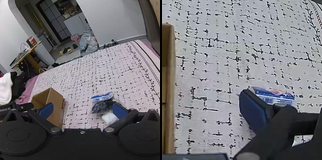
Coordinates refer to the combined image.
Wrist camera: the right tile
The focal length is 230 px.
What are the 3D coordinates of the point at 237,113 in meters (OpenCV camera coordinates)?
(-0.006, 0.056, 0.378)

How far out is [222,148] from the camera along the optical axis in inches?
12.86

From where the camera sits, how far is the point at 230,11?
0.523m

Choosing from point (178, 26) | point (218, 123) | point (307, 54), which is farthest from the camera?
point (307, 54)

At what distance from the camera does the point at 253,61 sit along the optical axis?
0.458 metres

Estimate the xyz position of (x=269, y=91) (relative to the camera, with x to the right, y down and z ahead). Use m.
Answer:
(0.048, 0.020, 0.382)

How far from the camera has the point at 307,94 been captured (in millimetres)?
470

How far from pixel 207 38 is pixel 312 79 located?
25.3cm

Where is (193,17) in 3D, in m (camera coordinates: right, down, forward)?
(-0.103, -0.136, 0.467)

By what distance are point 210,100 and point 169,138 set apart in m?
0.168

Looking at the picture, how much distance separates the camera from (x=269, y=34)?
0.526m

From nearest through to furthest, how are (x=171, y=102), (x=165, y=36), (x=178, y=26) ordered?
(x=171, y=102), (x=165, y=36), (x=178, y=26)

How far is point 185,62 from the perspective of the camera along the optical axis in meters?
0.394

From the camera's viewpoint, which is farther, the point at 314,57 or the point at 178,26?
the point at 314,57

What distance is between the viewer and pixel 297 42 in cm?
54.5

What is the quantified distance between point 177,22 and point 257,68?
18.9 centimetres

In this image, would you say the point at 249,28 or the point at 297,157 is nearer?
the point at 297,157

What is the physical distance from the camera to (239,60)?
1.470ft

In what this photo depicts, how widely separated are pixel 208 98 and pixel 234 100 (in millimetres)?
49

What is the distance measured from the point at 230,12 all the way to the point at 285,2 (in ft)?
0.664

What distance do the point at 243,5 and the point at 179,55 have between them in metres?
0.237

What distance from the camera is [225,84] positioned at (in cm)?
39.9
